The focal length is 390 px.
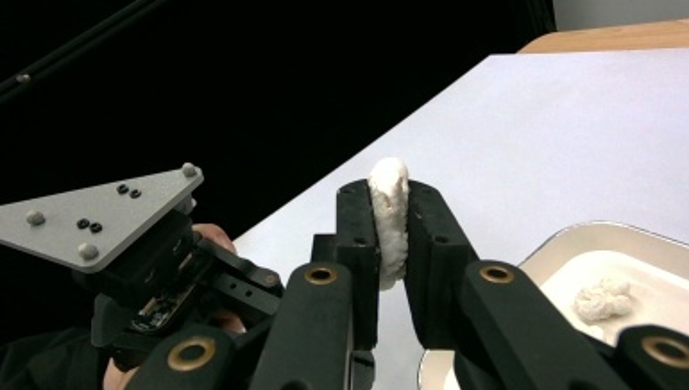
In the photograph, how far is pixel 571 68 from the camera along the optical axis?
419 mm

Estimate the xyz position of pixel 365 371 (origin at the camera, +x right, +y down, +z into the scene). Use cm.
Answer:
(0.9, 7.6, 16.9)

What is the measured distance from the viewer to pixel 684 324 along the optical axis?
0.582 feet

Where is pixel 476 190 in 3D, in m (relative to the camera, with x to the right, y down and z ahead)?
(0.116, -0.004, 0.339)

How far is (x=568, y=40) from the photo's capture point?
0.512 meters

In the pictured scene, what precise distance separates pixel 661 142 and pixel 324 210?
0.317 m

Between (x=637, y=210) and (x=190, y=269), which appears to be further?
(x=637, y=210)

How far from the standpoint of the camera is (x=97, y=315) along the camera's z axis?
0.197m

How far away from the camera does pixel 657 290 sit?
195mm

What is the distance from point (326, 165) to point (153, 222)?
112.6cm

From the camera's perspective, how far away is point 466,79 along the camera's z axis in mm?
552

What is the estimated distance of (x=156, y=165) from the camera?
1105mm

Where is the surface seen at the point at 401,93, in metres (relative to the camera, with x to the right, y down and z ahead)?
(0.193, -0.340, 1.297)

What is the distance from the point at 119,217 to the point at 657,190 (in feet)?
0.998

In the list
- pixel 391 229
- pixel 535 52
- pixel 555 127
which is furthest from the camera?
pixel 535 52

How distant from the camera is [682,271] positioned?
191 millimetres

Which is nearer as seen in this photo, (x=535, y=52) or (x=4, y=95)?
(x=535, y=52)

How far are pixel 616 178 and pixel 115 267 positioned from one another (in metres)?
0.308

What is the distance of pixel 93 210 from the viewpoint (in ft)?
0.546

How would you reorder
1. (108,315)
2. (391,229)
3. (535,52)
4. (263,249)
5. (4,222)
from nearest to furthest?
(391,229)
(4,222)
(108,315)
(263,249)
(535,52)

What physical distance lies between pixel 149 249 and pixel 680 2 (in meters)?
1.390

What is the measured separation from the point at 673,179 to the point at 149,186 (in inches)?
11.98
